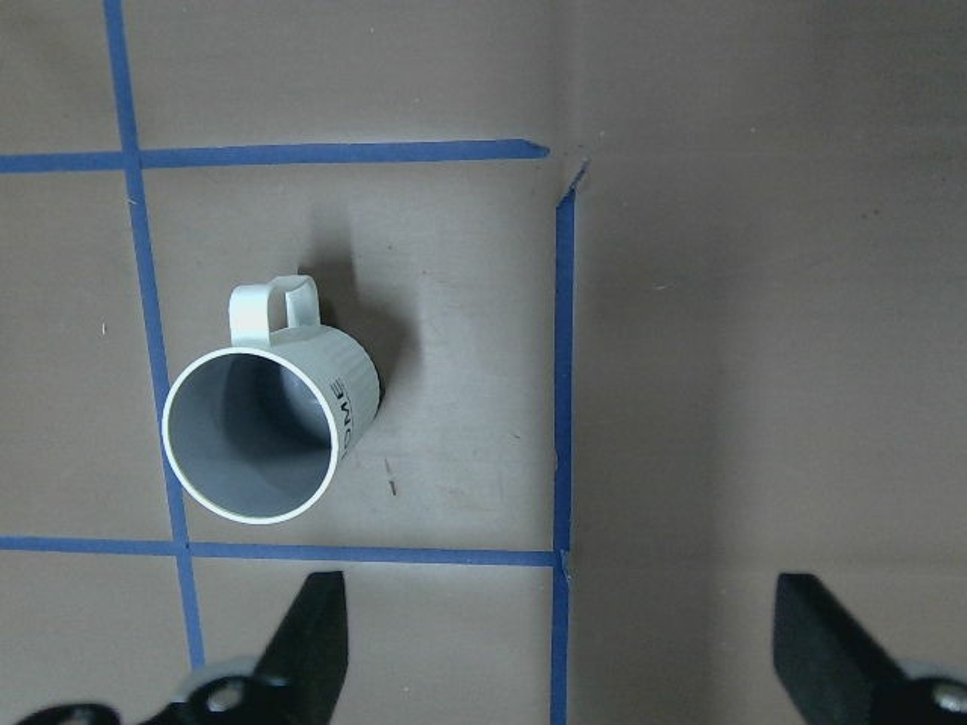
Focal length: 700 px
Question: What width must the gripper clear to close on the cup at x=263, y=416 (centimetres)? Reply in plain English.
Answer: For the cup at x=263, y=416, the width is 7.8 cm.

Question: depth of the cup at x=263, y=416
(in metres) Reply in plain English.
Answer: From the viewpoint of this photo, the cup at x=263, y=416 is 0.398 m away.

